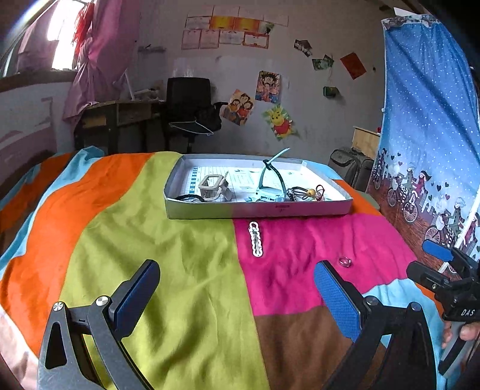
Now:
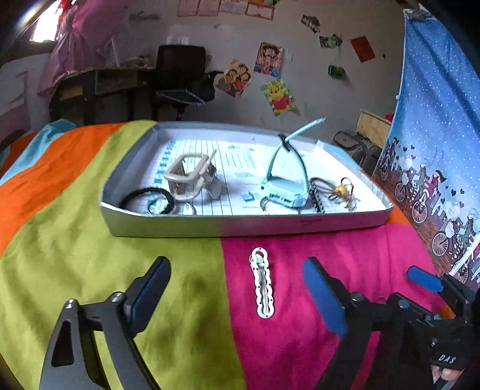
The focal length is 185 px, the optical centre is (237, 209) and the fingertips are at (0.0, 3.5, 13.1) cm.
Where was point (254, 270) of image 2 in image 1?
[251, 232]
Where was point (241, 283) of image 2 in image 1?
[244, 239]
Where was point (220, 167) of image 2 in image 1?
[230, 183]
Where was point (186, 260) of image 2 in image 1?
[214, 228]
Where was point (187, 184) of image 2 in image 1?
[212, 191]
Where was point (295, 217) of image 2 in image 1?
[272, 204]
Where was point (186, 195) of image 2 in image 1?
[211, 198]
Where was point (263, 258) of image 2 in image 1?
[256, 227]
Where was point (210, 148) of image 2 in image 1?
[222, 171]
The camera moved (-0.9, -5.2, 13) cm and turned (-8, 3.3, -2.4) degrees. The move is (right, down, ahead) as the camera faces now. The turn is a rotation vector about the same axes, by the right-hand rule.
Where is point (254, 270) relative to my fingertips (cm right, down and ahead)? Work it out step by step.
Match in image 1: (251, 232)
Lens distortion: small
With the camera's turn undone = (251, 232) rotated by (8, -3.3, 2.4) degrees = (240, 206)
Parallax in y = 206 − 270 = -64 px
Pixels from centre = 206 − 209 = -3 px
Depth = (focal length × move down − pixels from centre × move ahead) / parallax = (185 × (-5.2) − (-3) × 13) / (-64) = (-962 − (-39)) / (-64) = -923 / (-64) = 14.4 cm
Right of the camera ≈ 1.4 cm
Down from the camera ≈ 5.0 cm
From the fingertips = (right, down, depth) − fingertips = (1.4, 5.0, 14.4) − (0.0, 3.5, 13.1) = (1.4, 1.5, 1.3) cm
Would the fingertips close on that exact spot? maybe
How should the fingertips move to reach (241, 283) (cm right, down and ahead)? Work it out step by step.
Match in image 1: (244, 239)
Lens distortion: small
With the camera's turn undone = (244, 239) rotated by (8, -3.3, 2.4) degrees = (233, 213)
Parallax in y = 213 − 283 = -70 px
Pixels from centre = 213 − 209 = 4 px
Depth = (focal length × move down − pixels from centre × move ahead) / parallax = (185 × (-5.2) − 4 × 13) / (-70) = (-962 − 52) / (-70) = -1014 / (-70) = 14.5 cm
Right of the camera ≈ 0.3 cm
Down from the camera ≈ 6.1 cm
From the fingertips = (right, down, depth) − fingertips = (0.3, 6.1, 14.5) − (0.0, 3.5, 13.1) = (0.3, 2.6, 1.4) cm
Would the fingertips close on that exact spot? no
